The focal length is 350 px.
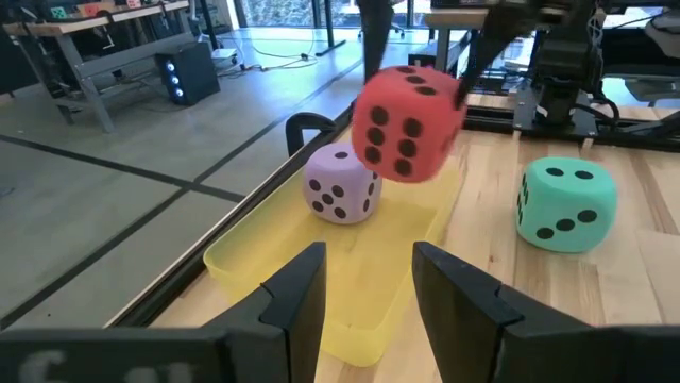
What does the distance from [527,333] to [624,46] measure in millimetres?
2528

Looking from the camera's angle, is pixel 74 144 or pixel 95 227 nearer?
pixel 95 227

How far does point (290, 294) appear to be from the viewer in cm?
7.0

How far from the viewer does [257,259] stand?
0.410 m

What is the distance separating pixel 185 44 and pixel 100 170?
167.7 cm

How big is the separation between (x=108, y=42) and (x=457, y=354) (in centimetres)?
392.8

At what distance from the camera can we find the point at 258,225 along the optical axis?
0.406m

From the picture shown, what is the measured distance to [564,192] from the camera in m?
0.343

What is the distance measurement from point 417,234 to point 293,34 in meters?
5.421

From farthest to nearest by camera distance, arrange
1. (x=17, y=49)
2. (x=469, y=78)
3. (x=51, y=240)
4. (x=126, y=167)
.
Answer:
(x=17, y=49) > (x=126, y=167) > (x=51, y=240) > (x=469, y=78)

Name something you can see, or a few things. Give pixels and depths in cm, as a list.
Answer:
- tray (319, 255): 9.3 cm

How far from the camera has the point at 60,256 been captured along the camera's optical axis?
174.2 cm

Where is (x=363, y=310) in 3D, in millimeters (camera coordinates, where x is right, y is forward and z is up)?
(22, 341, -114)

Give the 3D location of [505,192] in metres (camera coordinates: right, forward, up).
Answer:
(0.228, 0.479, 0.004)

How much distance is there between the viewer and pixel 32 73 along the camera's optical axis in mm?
3707

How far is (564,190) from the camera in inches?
13.54

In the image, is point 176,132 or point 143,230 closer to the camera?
point 143,230

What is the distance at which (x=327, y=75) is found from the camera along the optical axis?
3.818 meters
